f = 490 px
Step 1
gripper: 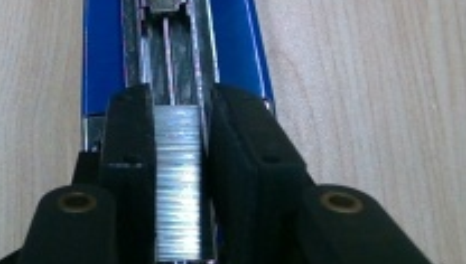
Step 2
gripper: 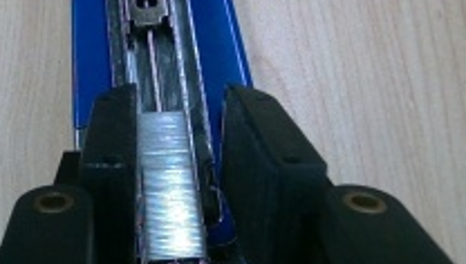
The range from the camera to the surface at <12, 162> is 15.1 cm.
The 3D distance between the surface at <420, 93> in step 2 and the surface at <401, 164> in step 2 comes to 2.4 cm.
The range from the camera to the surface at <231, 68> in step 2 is 15.0 cm.
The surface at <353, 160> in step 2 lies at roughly 15.9 cm from the camera.
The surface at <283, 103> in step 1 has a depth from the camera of 15.5 cm.
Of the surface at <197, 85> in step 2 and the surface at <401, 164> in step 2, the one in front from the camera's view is the surface at <197, 85> in step 2.
